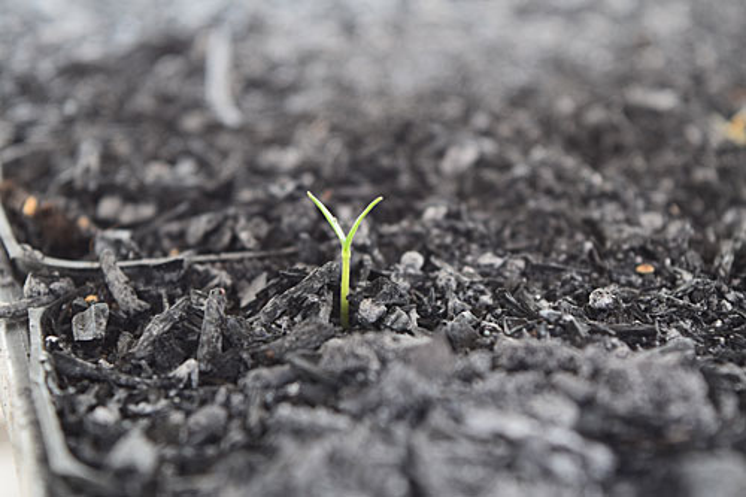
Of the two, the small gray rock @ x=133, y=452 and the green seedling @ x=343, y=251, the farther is the green seedling.
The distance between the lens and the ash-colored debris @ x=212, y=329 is 17.8 centimeters.
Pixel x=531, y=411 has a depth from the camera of 14.9 centimeters.
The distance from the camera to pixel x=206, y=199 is 23.5 centimeters.
